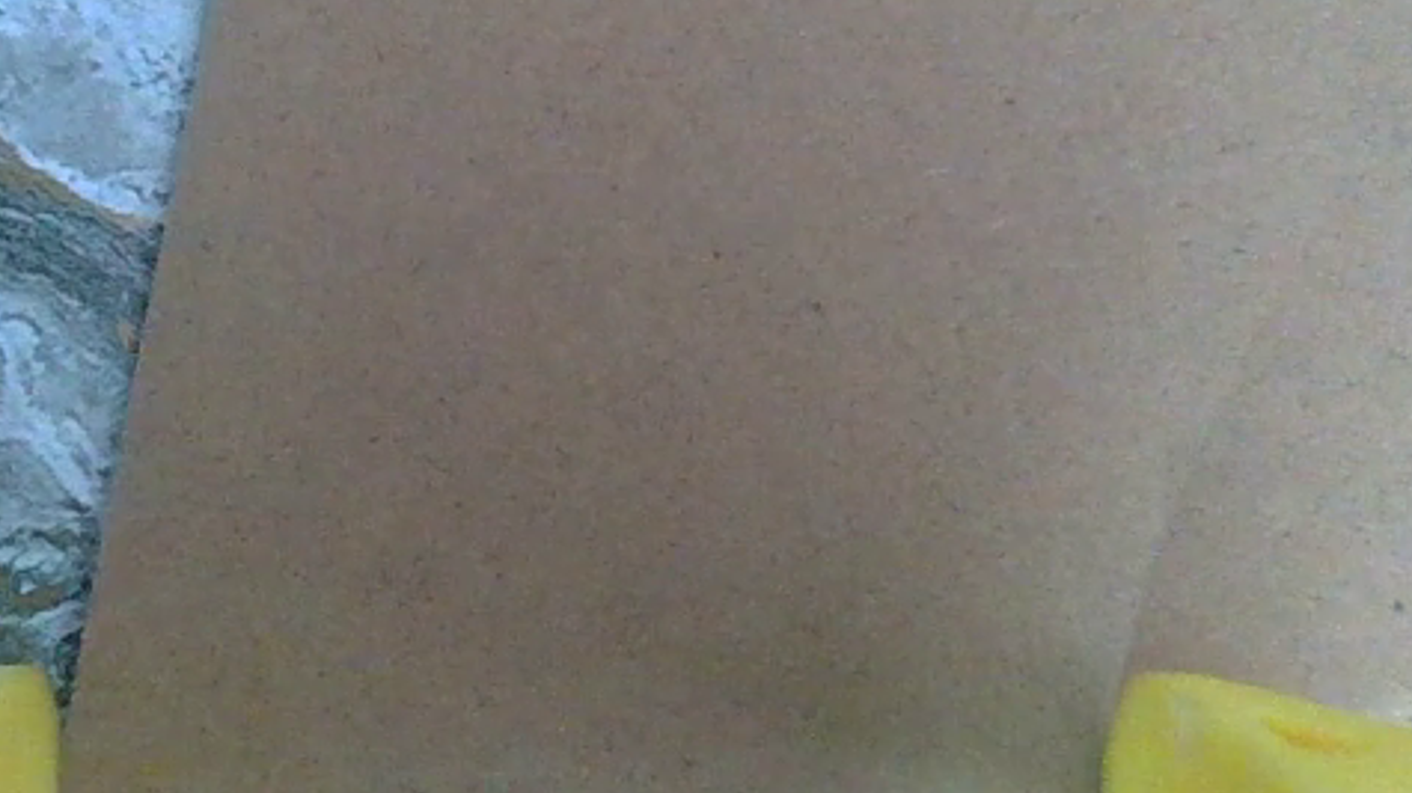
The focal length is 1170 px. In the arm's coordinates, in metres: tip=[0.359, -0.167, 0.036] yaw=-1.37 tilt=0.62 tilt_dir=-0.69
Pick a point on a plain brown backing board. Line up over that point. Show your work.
Plain brown backing board: pixel (842, 149)
Going straight down, the gripper lands at: (551, 711)
Error right in the image ≈ 0.024 m
Error up in the image ≈ 0.048 m
Image right, in the arm's axes = (cos(yaw), sin(yaw)) = (cos(-1.37), sin(-1.37)) = (0.199, -0.980)
Image up, in the arm's axes = (-sin(yaw), cos(yaw)) = (0.980, 0.199)
Move = error right × image right + error up × image up = 0.024 × (0.199, -0.980) + 0.048 × (0.980, 0.199) = (0.052, -0.014) m
Goal = tip + move = (0.359, -0.167) + (0.052, -0.014) = (0.411, -0.181) m
Distance to move = √(0.052² + (-0.014)²) = 0.054 m
Lined up to begin with (within 0.02 m)? 0.054 ≥ 0.02, so no
